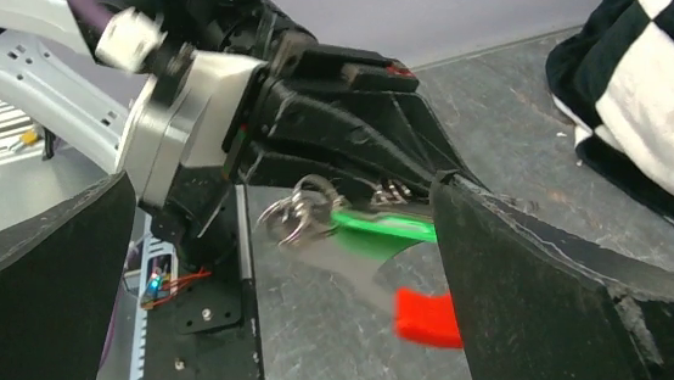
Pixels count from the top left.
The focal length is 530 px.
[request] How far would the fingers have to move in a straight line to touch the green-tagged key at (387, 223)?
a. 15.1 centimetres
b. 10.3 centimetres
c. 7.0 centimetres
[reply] c
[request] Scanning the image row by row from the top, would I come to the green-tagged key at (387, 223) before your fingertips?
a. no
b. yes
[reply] a
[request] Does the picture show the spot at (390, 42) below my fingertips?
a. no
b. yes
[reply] a
